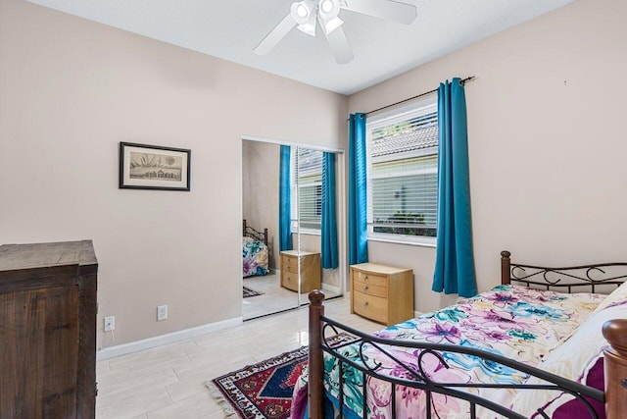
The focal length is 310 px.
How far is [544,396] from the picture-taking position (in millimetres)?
792

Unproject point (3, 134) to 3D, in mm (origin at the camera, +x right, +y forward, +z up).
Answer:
(-2175, 2154, 522)

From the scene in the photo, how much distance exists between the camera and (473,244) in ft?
9.52

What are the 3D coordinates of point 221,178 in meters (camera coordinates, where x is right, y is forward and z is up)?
(-0.94, 3.15, 0.32)

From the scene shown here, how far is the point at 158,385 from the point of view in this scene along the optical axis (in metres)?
2.14

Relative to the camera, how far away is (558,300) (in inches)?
82.0

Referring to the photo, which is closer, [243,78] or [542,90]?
[542,90]

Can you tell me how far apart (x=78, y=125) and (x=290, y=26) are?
1823 mm

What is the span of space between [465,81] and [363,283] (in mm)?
2274

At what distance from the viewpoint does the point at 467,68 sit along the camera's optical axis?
116 inches

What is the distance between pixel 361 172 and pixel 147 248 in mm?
2522

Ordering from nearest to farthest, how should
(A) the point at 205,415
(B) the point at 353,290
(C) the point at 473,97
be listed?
(A) the point at 205,415, (C) the point at 473,97, (B) the point at 353,290

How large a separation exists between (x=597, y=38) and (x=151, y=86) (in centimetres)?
354

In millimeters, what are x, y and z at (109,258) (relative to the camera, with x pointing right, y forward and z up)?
(-1685, 2533, -404)

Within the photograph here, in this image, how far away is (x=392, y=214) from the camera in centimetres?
371

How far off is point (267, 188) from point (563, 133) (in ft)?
9.19

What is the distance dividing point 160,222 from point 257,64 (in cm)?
189

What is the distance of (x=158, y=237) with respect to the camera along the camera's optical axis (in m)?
2.77

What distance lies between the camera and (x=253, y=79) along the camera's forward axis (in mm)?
3348

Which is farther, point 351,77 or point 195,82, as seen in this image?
point 351,77

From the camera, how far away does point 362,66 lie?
10.9 ft

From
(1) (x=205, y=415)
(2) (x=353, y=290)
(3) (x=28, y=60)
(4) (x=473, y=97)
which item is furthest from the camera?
(2) (x=353, y=290)

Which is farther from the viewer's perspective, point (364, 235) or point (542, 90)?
point (364, 235)
